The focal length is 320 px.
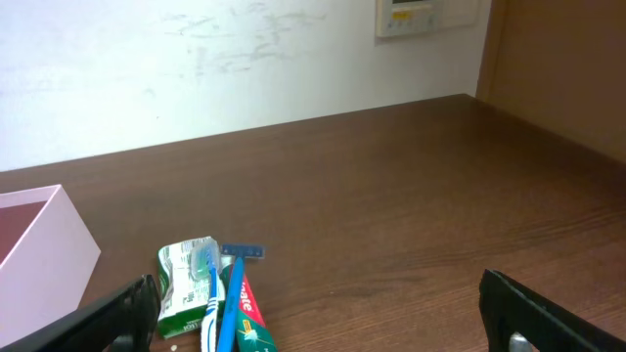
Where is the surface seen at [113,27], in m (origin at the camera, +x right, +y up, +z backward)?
(-0.298, 0.224, -0.477)

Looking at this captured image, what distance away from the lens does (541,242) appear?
32.8 centimetres

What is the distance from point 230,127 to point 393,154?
0.309 metres

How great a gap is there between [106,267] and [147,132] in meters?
0.302

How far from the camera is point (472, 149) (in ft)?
1.651

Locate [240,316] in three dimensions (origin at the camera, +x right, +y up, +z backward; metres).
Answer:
(-0.056, -0.113, -0.253)

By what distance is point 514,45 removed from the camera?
0.613 m

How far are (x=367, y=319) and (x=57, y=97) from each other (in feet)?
1.861

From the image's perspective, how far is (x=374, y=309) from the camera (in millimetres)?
276

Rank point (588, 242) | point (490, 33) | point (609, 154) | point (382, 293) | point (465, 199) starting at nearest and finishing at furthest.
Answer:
point (382, 293) → point (588, 242) → point (465, 199) → point (609, 154) → point (490, 33)

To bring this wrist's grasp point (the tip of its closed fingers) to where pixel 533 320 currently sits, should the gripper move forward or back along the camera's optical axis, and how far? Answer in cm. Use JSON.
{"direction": "back", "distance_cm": 2.3}

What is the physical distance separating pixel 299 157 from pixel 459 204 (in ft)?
0.802

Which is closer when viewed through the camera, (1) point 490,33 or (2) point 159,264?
(2) point 159,264

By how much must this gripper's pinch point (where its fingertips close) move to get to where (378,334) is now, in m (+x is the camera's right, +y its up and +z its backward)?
(0.055, -0.095, -0.161)

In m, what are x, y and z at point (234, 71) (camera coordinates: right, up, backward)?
(-0.134, 0.182, -0.557)

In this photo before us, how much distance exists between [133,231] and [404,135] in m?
0.439

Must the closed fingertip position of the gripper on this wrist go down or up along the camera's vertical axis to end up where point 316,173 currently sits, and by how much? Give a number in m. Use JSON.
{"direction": "up", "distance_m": 0.037}

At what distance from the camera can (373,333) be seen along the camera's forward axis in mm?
257

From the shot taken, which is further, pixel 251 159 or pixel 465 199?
pixel 251 159

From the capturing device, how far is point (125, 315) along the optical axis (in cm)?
7.9

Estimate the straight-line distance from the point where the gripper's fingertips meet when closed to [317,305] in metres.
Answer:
0.204

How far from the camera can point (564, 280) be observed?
0.287 m

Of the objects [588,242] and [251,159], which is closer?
[588,242]

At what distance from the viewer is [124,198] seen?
17.49 inches

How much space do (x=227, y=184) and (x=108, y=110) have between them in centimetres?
26.5

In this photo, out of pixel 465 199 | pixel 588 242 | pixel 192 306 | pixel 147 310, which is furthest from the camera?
pixel 465 199

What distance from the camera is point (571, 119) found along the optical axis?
1.741 ft
